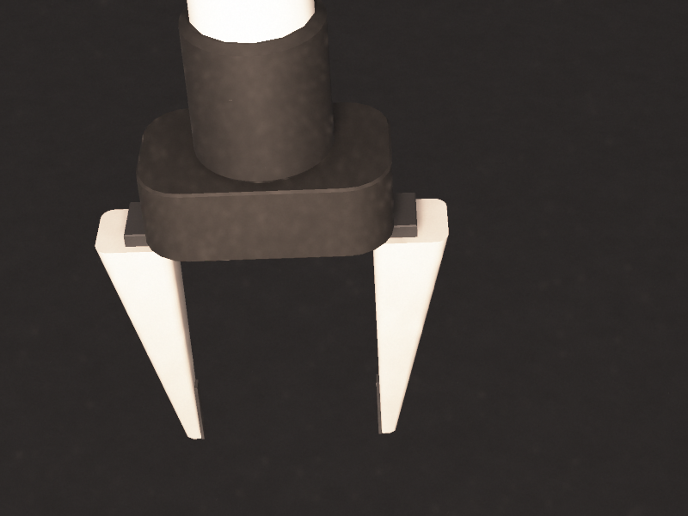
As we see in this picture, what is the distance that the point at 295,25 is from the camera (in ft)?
1.843

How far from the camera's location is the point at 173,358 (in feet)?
2.197

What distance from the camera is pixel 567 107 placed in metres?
3.539

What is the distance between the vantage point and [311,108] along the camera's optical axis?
58.1 cm

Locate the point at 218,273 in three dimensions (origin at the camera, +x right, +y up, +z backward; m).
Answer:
(-0.229, -0.027, -2.916)

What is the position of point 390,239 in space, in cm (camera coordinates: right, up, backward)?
(1.8, 0.7, -62.6)

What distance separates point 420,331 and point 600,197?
2.552m

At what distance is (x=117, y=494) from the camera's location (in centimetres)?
235.0

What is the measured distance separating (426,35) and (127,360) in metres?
1.549

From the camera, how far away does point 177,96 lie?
361.0 cm

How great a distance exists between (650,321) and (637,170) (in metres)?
0.586

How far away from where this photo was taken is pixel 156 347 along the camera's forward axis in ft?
2.183

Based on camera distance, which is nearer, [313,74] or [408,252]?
[313,74]

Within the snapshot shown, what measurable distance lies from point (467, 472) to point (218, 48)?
1887 millimetres

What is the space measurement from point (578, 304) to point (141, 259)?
88.05 inches

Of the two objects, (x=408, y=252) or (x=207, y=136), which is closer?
(x=207, y=136)

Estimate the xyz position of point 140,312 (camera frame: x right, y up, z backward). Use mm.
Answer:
(-82, -22, -651)

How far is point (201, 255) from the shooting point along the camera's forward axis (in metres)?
0.608

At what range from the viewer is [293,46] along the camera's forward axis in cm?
56.0

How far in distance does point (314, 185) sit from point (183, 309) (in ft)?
0.335
